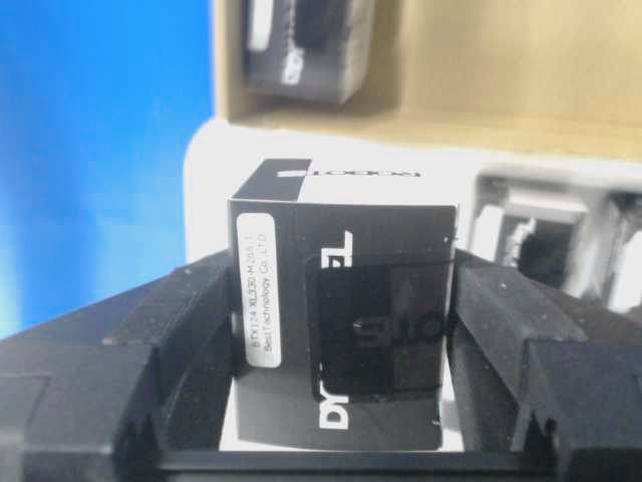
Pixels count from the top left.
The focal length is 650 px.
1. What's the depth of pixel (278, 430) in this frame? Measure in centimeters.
Approximately 15 cm.
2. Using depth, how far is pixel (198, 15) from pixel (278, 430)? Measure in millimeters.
Straight line: 278 mm.
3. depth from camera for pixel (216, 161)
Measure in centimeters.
I'd say 37 cm.
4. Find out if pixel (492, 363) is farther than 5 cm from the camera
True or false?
True
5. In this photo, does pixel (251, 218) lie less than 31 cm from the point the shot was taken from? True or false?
True
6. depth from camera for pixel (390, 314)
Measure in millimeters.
That's 133 mm.
